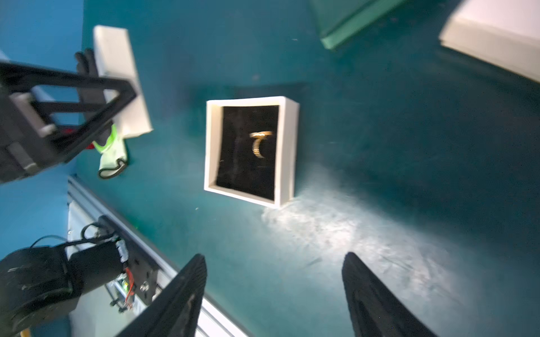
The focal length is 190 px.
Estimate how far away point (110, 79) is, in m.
0.156
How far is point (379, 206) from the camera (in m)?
0.147
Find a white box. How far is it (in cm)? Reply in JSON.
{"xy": [287, 146], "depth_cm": 16.2}
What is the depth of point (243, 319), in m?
0.216
